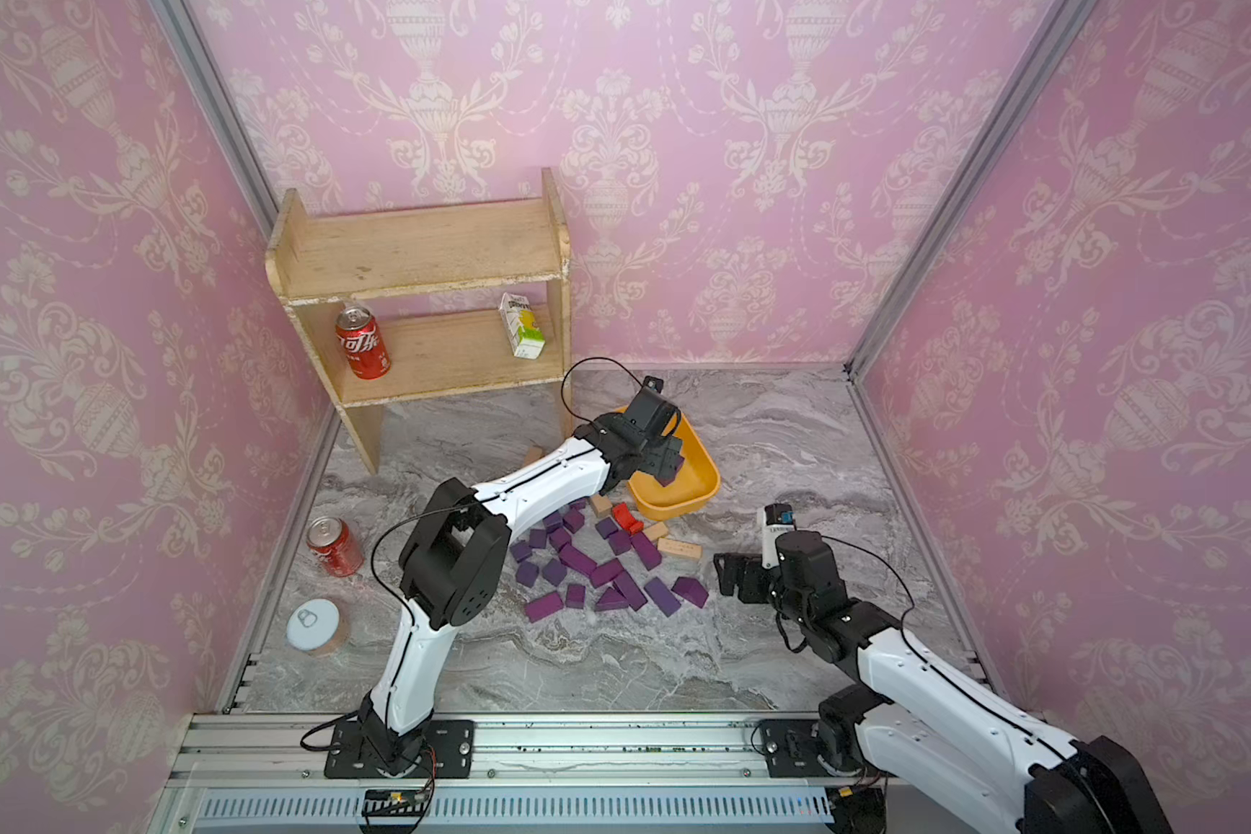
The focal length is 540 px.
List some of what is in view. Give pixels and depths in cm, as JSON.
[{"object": "purple brick", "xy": [691, 589], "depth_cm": 88.0}, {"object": "purple brick", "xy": [666, 601], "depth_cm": 88.7}, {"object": "green white juice carton", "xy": [519, 318], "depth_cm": 94.1}, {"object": "red cola can on shelf", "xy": [360, 337], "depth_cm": 83.9}, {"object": "purple brick", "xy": [536, 609], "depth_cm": 88.1}, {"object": "white round lid object", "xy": [312, 623], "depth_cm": 81.4}]
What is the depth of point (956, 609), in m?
0.923
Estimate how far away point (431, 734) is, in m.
0.764
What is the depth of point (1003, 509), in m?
0.852
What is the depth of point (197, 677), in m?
0.801
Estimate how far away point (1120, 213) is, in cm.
67.5
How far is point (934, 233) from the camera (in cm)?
97.0
